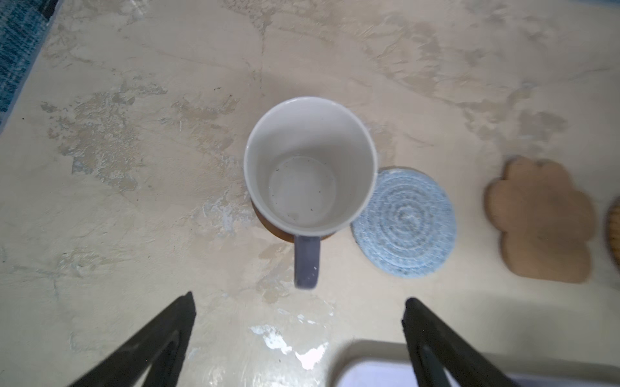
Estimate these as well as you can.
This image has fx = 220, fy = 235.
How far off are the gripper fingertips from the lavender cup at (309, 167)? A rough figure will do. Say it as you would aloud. six inches
